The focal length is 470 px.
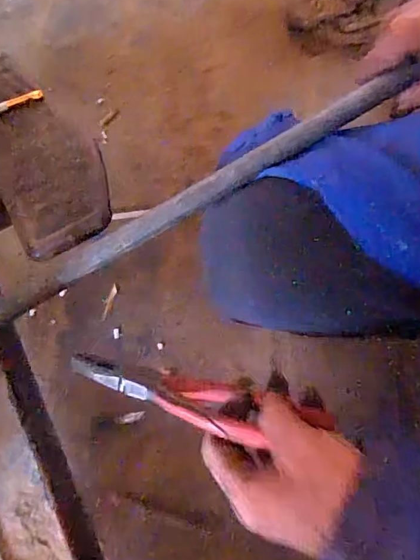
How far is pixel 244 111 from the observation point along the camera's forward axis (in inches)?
28.05

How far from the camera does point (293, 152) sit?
0.363 metres

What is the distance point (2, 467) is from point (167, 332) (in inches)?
12.04

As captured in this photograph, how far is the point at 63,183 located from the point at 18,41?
1.581ft

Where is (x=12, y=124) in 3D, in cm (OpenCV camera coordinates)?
(-17.5, -13.7, 38.5)

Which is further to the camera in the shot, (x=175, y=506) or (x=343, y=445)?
(x=175, y=506)

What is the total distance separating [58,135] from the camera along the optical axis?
15.19 inches

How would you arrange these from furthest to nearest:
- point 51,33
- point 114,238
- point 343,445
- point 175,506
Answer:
1. point 51,33
2. point 175,506
3. point 114,238
4. point 343,445

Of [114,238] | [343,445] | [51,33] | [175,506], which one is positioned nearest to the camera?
[343,445]

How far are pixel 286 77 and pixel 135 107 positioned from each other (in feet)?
0.801

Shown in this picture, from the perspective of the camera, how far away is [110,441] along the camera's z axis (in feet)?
1.939

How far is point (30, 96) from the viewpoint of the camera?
0.392 metres

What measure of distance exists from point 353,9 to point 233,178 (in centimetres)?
56.6

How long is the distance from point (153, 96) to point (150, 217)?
43.5cm

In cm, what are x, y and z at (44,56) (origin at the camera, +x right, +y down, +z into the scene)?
(-26.6, -35.8, 69.0)

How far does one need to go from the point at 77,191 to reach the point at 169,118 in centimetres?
38.5

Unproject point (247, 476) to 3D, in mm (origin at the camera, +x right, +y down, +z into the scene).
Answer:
(21, 116, 297)

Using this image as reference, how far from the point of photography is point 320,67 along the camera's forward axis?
0.719 meters

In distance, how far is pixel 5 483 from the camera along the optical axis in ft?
1.087

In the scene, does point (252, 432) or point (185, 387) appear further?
point (185, 387)

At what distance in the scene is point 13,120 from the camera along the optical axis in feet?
1.265

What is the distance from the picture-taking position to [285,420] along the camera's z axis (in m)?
0.312
